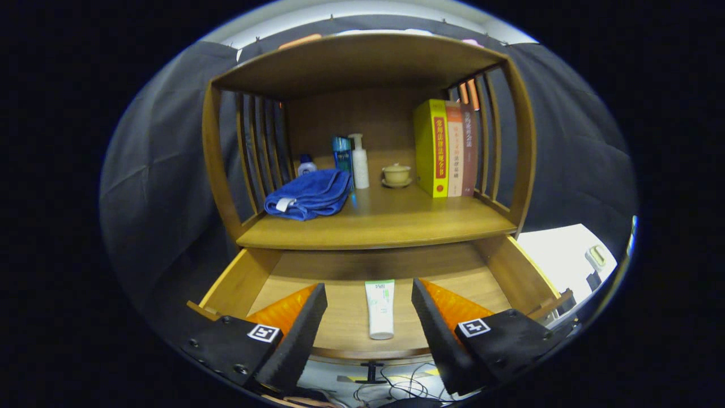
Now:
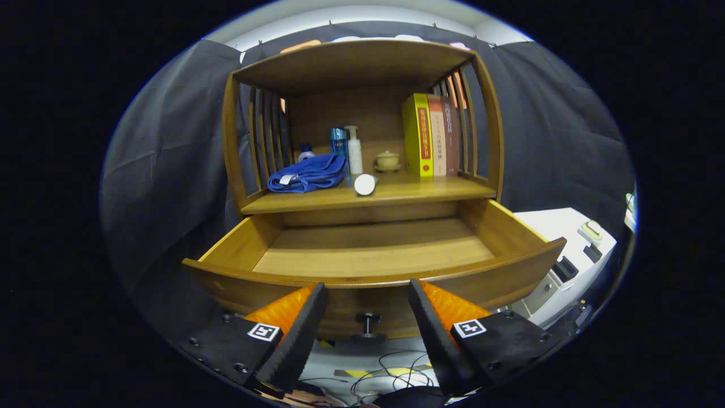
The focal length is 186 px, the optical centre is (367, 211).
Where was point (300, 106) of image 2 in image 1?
[299, 109]
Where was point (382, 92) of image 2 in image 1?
[391, 95]
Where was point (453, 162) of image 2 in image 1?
[470, 181]
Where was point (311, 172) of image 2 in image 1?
[310, 197]
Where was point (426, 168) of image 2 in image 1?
[440, 188]
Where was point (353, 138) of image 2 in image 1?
[358, 148]
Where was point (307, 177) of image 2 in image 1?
[306, 203]
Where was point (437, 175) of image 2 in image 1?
[452, 196]
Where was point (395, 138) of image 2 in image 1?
[404, 147]
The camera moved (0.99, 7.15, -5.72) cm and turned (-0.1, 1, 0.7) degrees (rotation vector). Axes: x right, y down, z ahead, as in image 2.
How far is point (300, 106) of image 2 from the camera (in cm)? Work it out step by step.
Same point in image 1: (299, 109)
Lens distortion: too large to triangulate
Depth by eye: about 59.6 cm
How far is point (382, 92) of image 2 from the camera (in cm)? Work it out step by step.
Same point in image 1: (391, 95)
Lens distortion: too large to triangulate
Depth by eye: about 57.0 cm
